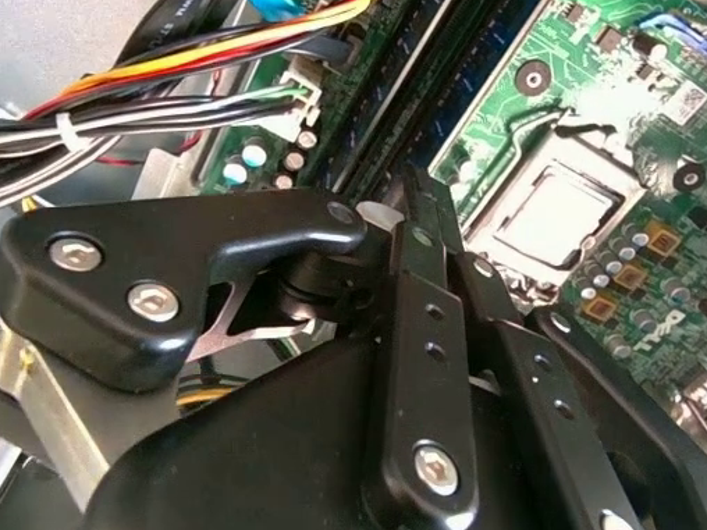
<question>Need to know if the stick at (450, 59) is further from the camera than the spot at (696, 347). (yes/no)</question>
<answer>No</answer>
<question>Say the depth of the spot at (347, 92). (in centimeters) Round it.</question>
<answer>17 centimeters</answer>
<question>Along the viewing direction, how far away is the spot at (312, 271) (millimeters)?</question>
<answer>112 millimeters</answer>
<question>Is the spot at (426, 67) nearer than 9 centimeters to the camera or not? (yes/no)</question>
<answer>No</answer>
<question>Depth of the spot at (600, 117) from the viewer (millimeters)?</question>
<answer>183 millimeters</answer>
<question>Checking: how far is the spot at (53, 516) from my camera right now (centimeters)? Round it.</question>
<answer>23 centimeters</answer>
